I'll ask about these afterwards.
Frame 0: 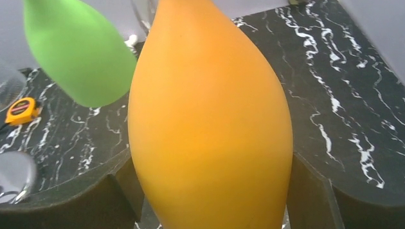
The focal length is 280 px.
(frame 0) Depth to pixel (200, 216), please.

approx. 9.8 cm

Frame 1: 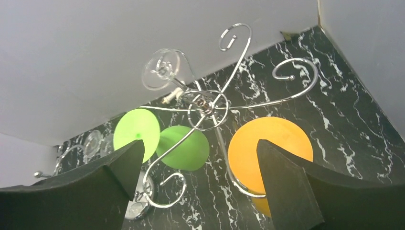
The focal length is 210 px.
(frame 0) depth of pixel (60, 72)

approx. 25.2 cm

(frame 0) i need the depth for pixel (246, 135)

approx. 8.9 cm

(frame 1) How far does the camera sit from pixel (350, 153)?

approx. 45.0 cm

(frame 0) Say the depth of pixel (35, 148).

approx. 53.1 cm

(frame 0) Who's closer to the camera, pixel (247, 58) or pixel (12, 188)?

pixel (247, 58)

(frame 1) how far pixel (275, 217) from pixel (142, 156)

approx. 9.1 cm

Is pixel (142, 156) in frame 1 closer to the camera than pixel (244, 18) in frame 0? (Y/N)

Y

